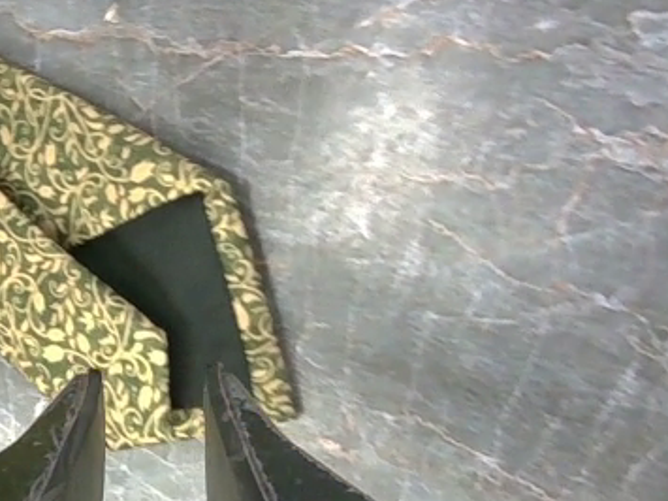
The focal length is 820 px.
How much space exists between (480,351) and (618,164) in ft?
0.14

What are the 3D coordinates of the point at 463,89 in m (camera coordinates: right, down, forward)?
(0.025, -0.032, 0.175)

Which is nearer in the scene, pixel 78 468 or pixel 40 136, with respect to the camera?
pixel 78 468

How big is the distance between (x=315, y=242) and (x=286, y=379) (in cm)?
3.3

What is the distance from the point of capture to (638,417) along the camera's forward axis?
0.17m

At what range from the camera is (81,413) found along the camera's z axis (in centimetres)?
11.4

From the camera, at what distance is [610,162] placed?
0.17m

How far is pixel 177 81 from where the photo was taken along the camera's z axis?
0.651 feet

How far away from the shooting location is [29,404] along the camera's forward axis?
223 mm

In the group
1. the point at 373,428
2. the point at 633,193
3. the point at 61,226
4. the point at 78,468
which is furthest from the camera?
the point at 61,226

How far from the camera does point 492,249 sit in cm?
17.5

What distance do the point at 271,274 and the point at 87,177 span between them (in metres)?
0.06

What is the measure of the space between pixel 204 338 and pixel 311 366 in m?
0.03

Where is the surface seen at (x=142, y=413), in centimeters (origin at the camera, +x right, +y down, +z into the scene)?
(-4.7, 4.0, 19.5)

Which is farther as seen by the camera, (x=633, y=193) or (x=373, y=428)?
(x=373, y=428)

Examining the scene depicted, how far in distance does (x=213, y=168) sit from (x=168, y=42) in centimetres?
3.3

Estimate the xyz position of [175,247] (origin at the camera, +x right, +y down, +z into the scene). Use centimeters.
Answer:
(-3.9, -0.1, 19.7)

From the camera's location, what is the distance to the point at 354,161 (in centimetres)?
18.4

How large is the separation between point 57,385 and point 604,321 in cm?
13.1

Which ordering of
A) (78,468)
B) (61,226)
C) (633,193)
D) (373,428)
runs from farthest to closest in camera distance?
(61,226) → (373,428) → (633,193) → (78,468)

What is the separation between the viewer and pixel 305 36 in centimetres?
18.6

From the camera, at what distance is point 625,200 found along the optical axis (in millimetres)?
166
